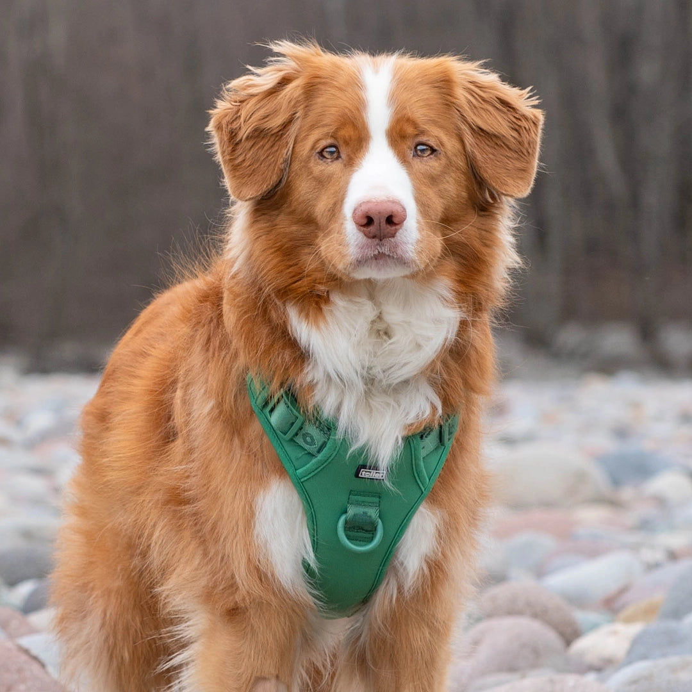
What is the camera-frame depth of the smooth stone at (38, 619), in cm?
487.9
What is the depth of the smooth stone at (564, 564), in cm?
602.3
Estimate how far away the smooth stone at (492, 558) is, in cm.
577.0
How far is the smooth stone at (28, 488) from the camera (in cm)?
727.0
